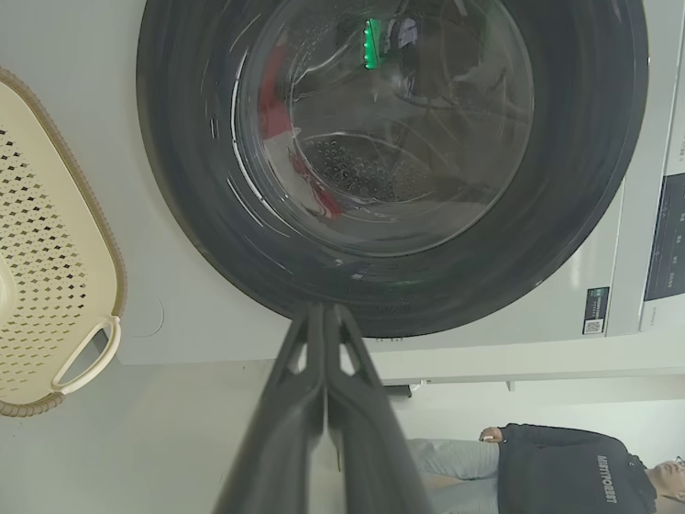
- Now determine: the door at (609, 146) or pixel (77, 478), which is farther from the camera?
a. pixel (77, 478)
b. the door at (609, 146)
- a
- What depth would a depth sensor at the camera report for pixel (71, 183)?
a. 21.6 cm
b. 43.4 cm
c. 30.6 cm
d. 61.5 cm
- b
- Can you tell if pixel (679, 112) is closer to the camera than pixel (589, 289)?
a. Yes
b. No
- a
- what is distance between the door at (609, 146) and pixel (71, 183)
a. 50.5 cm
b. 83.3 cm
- a
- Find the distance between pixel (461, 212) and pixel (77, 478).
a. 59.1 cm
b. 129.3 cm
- a
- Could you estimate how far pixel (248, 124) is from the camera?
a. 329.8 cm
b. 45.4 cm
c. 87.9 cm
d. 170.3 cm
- b
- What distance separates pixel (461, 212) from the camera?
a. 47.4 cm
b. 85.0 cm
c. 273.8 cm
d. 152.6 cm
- a
